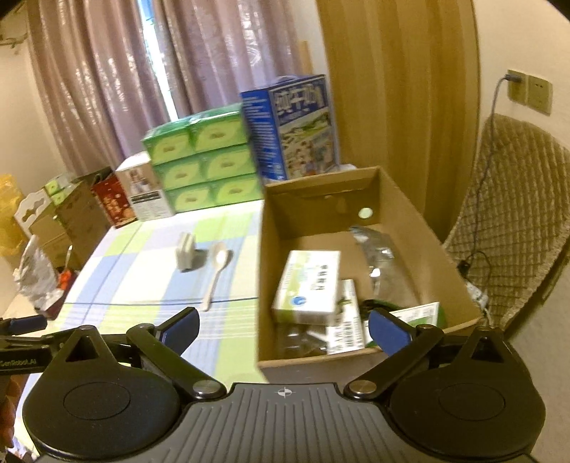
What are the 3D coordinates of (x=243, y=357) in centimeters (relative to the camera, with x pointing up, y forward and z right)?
(-16.1, 36.4, -5.8)

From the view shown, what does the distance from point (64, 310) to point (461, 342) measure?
76.8cm

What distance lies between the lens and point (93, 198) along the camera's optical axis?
50.34 inches

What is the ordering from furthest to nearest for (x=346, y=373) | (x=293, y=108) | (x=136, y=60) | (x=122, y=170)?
(x=136, y=60)
(x=122, y=170)
(x=293, y=108)
(x=346, y=373)

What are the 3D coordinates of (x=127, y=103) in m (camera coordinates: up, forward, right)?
(0.894, 1.278, -0.974)

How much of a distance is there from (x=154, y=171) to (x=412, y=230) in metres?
0.620

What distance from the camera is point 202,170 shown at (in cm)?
63.2

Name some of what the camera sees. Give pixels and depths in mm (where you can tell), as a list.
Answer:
- open cardboard box (285, 203): 485 mm
- small white upright block (186, 251): 503 mm
- green-and-white medicine box (308, 287): 330 mm
- quilted chair (517, 214)
- silver foil pouch (378, 255): 380 mm
- white plastic spoon (216, 276): 504 mm

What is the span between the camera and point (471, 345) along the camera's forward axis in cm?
6.5

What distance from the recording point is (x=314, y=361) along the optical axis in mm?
207

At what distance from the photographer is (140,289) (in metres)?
0.514

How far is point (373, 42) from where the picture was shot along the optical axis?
525 mm

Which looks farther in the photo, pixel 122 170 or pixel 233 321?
pixel 122 170

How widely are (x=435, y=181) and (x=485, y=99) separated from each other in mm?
353

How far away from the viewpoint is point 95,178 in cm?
134.4

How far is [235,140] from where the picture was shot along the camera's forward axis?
0.577m

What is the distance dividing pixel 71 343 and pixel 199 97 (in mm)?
1601

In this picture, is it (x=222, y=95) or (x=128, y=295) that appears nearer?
(x=128, y=295)
